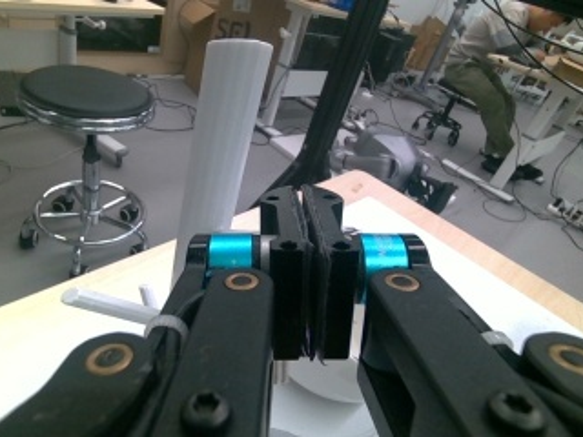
The spot at pixel 558,224 is how far from the camera? (in meters) No need to be exact. Return JSON. Answer: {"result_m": 2.6}
Which has the larger distance to the camera, the spot at pixel 11,405 or the spot at pixel 376,161? Return JSON. Answer: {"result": "spot at pixel 376,161"}
Depth of the spot at pixel 578,159 from the viewer? (in meters) No need to be exact. Return JSON. Answer: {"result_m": 3.9}
Please identify which of the spot at pixel 580,188 and the spot at pixel 480,193 is nearest the camera. Return JSON. Answer: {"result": "spot at pixel 480,193"}
How far into the scene is the spot at pixel 478,186, counting from the camera? (in meters) No need to be exact. Return JSON. Answer: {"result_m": 2.7}
Tell me the distance between the spot at pixel 558,224 and the spot at pixel 478,186. (in meters) No need to be exact. Return JSON. Answer: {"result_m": 0.5}
What is the Euclidean distance between the spot at pixel 11,405 and the spot at pixel 480,193? (in meters) No need to be exact. Return JSON. Answer: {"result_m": 2.8}
